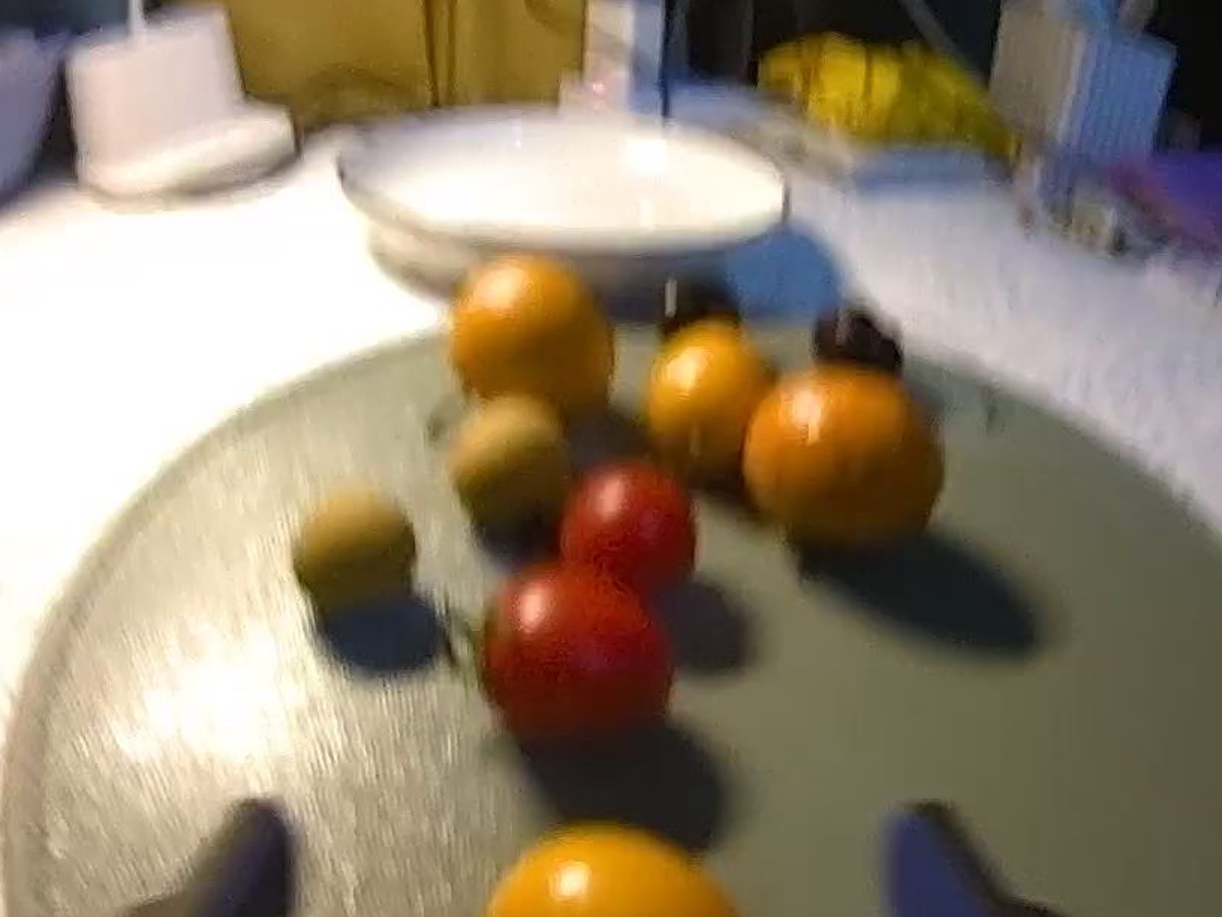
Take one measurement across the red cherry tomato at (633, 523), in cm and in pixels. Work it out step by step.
Physical size ~ 2.7 cm
Opposite edges: (570, 496), (694, 550)
Size in the image = sqrt((694 - 570)**2 + (550 - 496)**2) = 135 px
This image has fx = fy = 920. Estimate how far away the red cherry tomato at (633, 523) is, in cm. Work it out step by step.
Depth = focal length * physical size / size in the image = 920 * 2.7 / 135 = 18.4 cm
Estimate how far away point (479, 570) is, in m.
0.196
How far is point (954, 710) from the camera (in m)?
0.175
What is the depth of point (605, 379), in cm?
22.5
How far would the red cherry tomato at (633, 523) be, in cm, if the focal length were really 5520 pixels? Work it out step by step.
Depth = focal length * physical size / size in the image = 5520 * 2.7 / 135 = 110.4 cm
